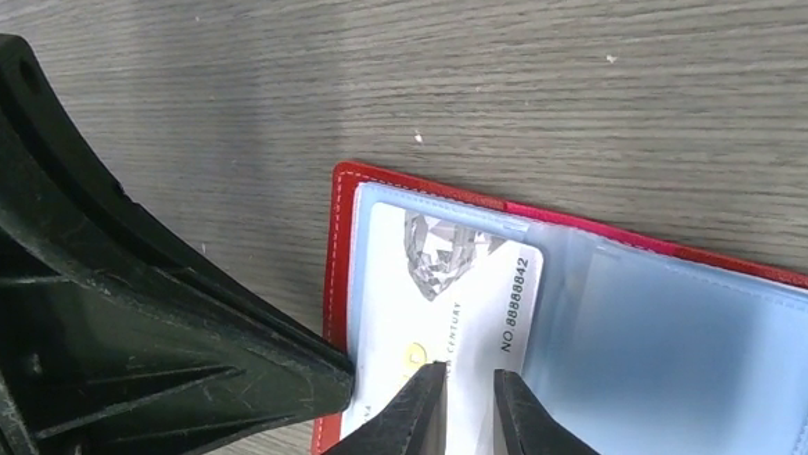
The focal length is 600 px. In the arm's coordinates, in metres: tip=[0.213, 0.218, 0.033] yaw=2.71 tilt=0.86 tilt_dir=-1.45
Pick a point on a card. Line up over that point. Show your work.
Card: at (449, 278)
Spot straight below the gripper: (491, 370)
Offset right in the picture ≈ -0.013 m
Offset up in the picture ≈ 0.024 m
Picture right, in the arm's axes = (cos(yaw), sin(yaw)) = (cos(2.71), sin(2.71)) = (-0.908, 0.418)
Picture up, in the arm's axes = (-sin(yaw), cos(yaw)) = (-0.418, -0.908)
Move = offset right × picture right + offset up × picture up = -0.013 × (-0.908, 0.418) + 0.024 × (-0.418, -0.908) = (0.002, -0.027) m
Target = tip + move = (0.213, 0.218) + (0.002, -0.027) = (0.215, 0.191) m
Distance to move = √(0.002² + (-0.027)²) = 0.027 m
Lined up before moving (within 0.02 m)? 0.027 ≥ 0.02, so no
